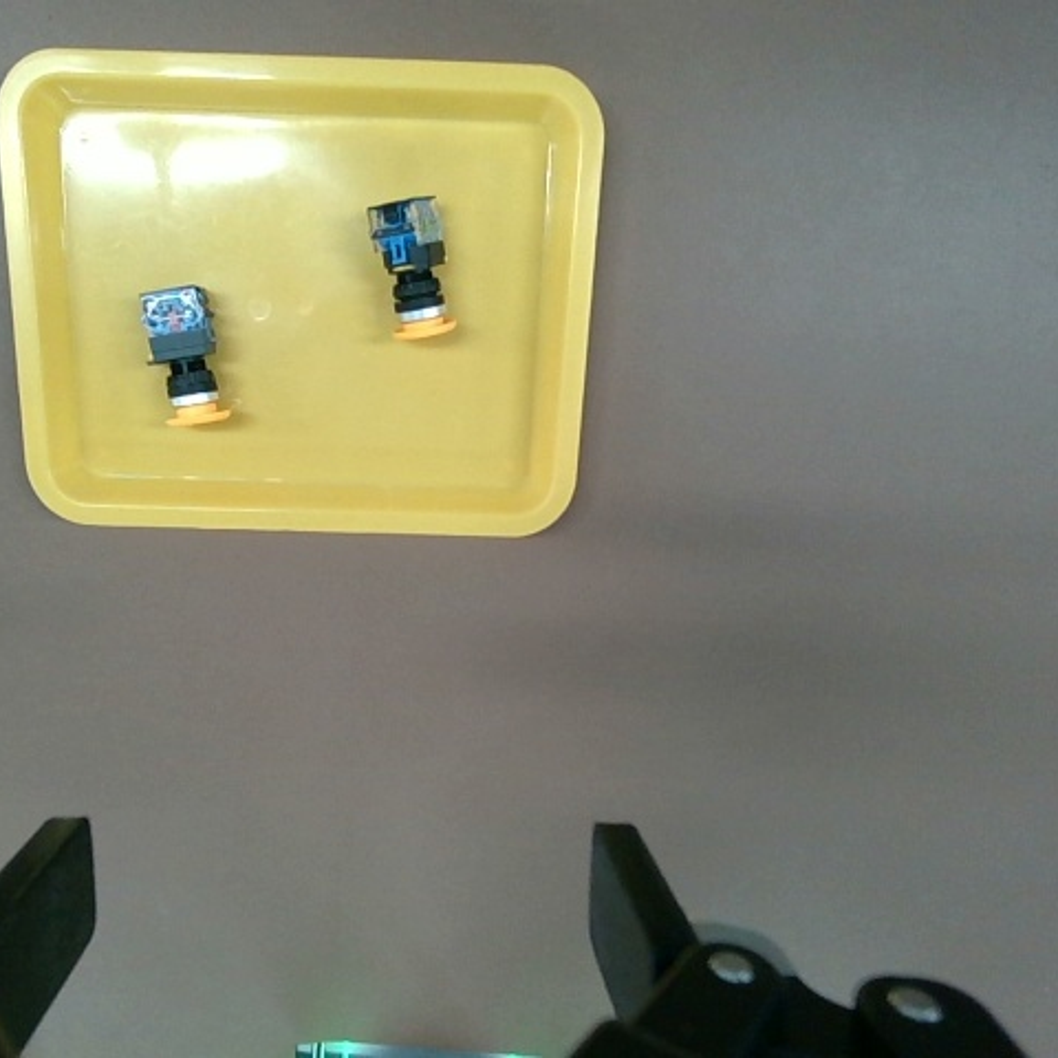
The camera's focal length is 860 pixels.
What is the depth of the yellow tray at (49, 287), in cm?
49.6
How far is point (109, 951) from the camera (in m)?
0.63
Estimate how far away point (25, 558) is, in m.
0.55
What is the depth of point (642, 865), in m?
0.13
